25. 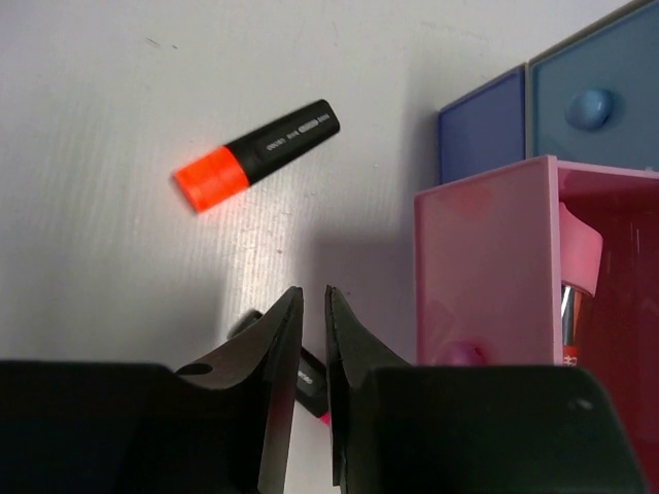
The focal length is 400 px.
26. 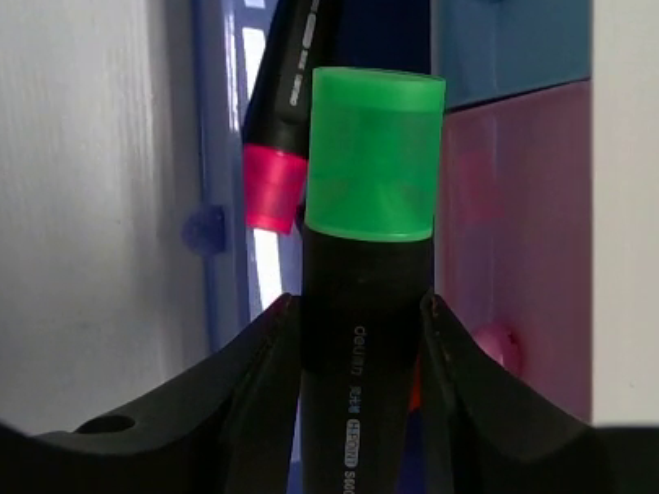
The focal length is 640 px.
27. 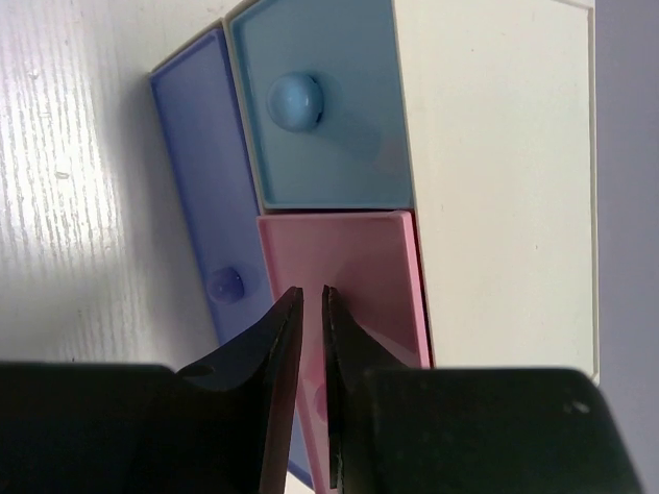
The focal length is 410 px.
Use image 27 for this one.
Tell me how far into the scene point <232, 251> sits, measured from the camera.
Around 20.4 cm.

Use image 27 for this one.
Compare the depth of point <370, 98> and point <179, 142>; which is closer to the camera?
Point <370, 98>.

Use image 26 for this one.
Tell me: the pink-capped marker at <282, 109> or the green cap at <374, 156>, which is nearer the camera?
The green cap.

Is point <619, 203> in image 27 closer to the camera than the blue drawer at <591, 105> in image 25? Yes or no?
No.

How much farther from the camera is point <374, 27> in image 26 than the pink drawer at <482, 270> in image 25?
13.3 cm.

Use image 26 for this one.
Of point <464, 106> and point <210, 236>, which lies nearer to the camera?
Point <464, 106>.

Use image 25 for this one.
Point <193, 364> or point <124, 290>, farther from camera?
Point <124, 290>.

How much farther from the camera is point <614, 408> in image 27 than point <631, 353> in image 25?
20.0 cm.

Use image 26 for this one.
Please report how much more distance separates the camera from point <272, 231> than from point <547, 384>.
Around 9.8 cm.

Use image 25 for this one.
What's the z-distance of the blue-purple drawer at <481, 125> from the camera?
Around 25.9 cm.

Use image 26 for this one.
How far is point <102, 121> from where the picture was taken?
Around 25.7 cm.

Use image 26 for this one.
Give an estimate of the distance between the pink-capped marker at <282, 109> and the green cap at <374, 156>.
Around 13.9 cm.

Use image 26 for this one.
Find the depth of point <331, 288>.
Around 13.5 cm.

